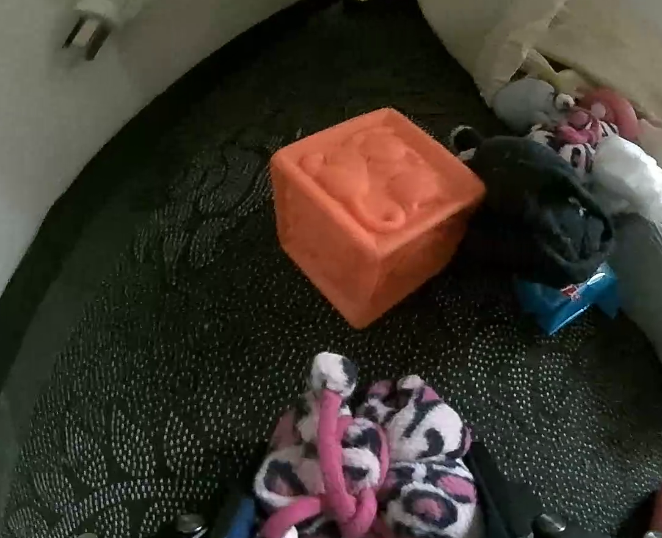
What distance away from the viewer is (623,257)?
0.442 ft

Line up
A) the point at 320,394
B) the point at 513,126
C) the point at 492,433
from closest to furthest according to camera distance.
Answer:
1. the point at 320,394
2. the point at 492,433
3. the point at 513,126

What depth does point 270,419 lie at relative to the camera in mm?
124

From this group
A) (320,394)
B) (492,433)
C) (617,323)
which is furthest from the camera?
(617,323)

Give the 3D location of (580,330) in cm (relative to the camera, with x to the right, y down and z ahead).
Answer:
(11.5, 2.4, 14.5)

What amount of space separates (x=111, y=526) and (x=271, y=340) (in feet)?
0.327

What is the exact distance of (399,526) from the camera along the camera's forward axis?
0.234ft

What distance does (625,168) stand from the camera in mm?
128

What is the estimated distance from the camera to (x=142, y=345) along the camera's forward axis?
0.454 ft

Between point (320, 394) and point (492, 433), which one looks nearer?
point (320, 394)

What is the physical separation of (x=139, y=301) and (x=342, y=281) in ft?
0.297

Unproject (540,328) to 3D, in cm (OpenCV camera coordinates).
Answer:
(9.1, 2.3, 14.5)

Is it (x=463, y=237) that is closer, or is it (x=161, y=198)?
(x=463, y=237)

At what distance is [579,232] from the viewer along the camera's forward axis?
10.5 cm

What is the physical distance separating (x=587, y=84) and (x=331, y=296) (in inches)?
10.70

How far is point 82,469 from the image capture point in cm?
11.1

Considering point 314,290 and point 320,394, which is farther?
point 314,290

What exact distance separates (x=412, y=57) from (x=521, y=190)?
214mm

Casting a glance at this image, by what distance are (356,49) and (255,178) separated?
6.39 inches

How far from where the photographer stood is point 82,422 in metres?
0.121

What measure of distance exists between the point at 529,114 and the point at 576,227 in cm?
13.0

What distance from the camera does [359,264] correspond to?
0.351 feet

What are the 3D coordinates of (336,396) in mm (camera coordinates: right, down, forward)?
(1, 32, 90)
